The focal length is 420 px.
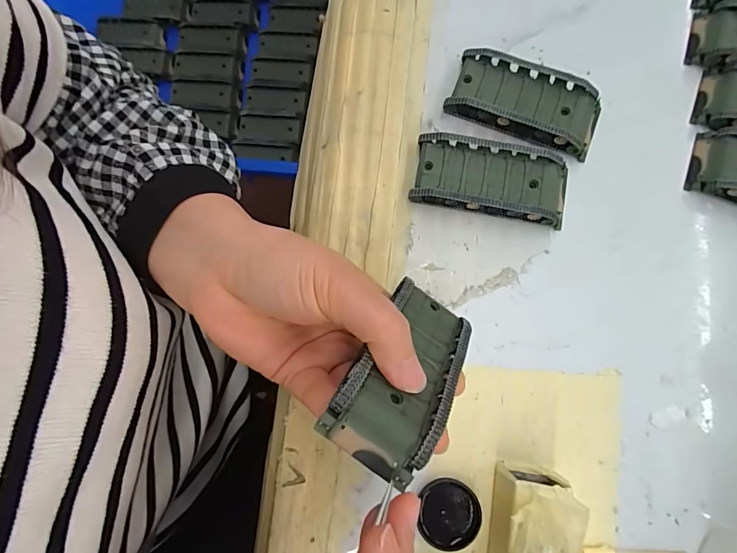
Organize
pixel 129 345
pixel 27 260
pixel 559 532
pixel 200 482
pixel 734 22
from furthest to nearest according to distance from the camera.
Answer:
pixel 200 482
pixel 734 22
pixel 559 532
pixel 129 345
pixel 27 260

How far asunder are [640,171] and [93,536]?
0.364 m

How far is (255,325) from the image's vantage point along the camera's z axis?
0.192 m

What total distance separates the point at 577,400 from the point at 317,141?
22.9 centimetres

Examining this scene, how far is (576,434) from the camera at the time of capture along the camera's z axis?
24.7 centimetres

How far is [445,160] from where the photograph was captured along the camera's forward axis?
26.4 centimetres

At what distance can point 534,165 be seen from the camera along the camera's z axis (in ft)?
0.858

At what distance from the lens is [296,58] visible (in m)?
0.595

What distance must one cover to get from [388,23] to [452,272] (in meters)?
0.176

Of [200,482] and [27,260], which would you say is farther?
[200,482]

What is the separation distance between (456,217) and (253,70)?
0.478m

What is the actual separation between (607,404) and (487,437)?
75 millimetres

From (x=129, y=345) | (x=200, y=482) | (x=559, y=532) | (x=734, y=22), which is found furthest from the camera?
(x=200, y=482)

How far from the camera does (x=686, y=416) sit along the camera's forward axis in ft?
0.818

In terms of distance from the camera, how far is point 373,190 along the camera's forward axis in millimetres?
264

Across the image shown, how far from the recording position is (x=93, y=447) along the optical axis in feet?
0.572

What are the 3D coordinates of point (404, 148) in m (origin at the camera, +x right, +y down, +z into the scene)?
(0.023, -0.084, 0.273)

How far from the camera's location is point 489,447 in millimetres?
245

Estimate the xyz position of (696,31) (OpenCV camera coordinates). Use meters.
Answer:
(0.230, -0.171, 0.293)

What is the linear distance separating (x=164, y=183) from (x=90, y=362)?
0.314ft

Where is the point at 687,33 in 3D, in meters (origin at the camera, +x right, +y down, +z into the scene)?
(0.226, -0.172, 0.296)

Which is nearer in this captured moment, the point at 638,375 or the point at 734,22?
the point at 638,375

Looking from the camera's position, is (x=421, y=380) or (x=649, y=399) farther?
(x=649, y=399)
